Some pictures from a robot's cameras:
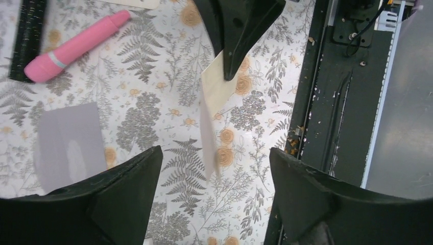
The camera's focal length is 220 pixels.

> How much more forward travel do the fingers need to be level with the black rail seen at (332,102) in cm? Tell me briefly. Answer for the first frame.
About 22.0 centimetres along the axis.
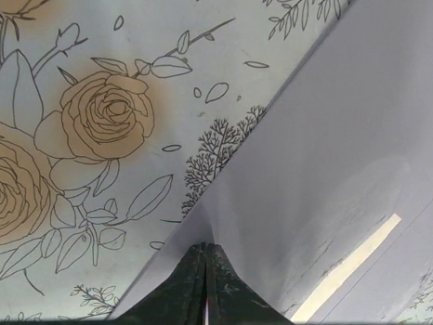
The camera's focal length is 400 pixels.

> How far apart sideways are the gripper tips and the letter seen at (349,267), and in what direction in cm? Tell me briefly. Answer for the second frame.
That's 6.9 centimetres to the right.
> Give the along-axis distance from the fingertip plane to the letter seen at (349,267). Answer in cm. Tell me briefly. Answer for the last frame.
1.8 centimetres or so.
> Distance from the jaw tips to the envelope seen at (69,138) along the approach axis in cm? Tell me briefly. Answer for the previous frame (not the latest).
Approx. 19.6 centimetres.
